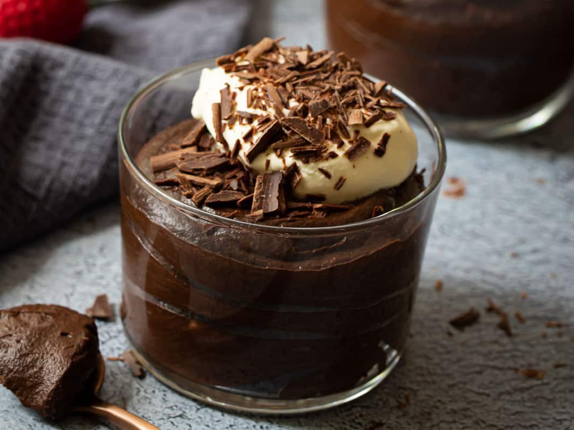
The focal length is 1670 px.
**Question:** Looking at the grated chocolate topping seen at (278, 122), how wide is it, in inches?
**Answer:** Around 2.2 inches across.

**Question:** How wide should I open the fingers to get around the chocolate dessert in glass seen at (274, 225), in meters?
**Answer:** 0.077 meters or so.

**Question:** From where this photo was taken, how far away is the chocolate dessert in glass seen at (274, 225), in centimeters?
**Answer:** Close to 41.0 centimeters.

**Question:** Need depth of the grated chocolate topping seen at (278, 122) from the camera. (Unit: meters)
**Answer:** It's 0.422 meters away.

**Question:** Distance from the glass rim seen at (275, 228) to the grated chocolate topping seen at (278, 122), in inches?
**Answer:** About 1.3 inches.

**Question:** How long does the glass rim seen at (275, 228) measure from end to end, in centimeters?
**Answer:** That's around 8.1 centimeters.

